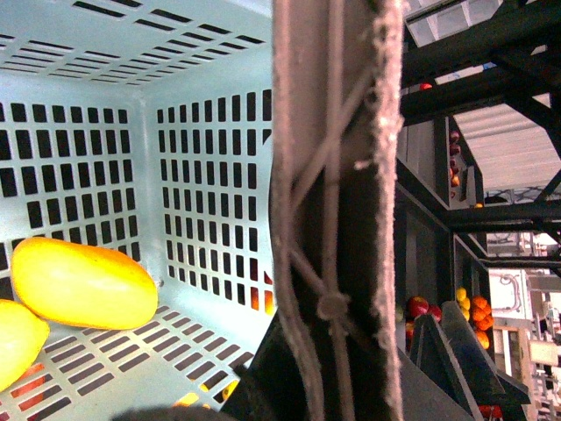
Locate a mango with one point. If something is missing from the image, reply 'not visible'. (83, 282)
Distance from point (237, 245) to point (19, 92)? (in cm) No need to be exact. 19
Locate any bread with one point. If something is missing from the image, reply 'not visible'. not visible
